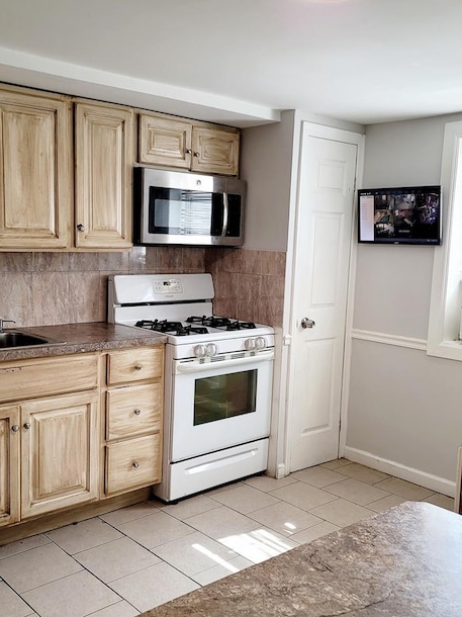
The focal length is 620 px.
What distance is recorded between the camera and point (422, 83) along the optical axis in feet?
9.87

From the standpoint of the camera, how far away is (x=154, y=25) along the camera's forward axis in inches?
91.1

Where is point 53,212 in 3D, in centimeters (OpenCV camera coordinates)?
(-92, -49, 320)

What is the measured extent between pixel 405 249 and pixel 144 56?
6.74 ft

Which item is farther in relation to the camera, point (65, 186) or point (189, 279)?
point (189, 279)

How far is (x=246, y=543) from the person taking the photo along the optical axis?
10.1 feet

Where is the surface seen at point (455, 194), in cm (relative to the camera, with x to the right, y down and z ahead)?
(132, -67, 368)

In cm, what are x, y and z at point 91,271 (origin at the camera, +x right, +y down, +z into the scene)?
(-85, -22, 374)

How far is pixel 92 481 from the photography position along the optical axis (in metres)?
3.17

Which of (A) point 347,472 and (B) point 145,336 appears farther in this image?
(A) point 347,472

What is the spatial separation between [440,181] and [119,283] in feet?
6.66

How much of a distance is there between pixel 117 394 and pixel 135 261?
1.07m

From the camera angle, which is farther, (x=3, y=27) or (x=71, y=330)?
(x=71, y=330)

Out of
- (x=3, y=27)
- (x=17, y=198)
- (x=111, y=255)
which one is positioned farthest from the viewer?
(x=111, y=255)

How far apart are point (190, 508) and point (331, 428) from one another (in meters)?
1.27

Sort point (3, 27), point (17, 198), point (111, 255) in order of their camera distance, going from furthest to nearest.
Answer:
point (111, 255), point (17, 198), point (3, 27)

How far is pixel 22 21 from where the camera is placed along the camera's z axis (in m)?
2.30

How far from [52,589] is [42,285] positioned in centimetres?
164

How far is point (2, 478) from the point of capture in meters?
2.82

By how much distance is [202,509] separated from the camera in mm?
3452

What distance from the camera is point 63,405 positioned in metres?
3.01

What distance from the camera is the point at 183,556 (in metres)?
2.91

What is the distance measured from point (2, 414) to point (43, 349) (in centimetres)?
34
